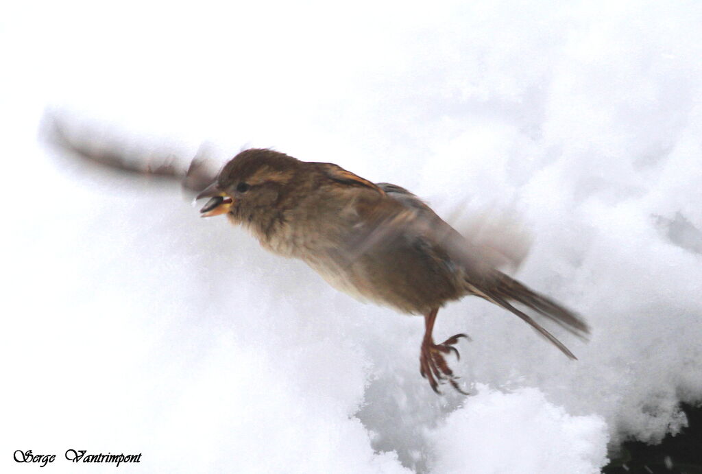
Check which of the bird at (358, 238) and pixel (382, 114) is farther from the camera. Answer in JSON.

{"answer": "pixel (382, 114)"}

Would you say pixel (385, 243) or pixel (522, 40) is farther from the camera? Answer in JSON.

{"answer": "pixel (522, 40)"}

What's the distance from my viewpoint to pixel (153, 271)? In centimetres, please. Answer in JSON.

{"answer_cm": 38.7}

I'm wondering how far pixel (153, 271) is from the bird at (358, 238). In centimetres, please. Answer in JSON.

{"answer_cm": 9.6}

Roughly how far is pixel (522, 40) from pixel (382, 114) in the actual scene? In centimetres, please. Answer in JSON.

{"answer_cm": 7.5}

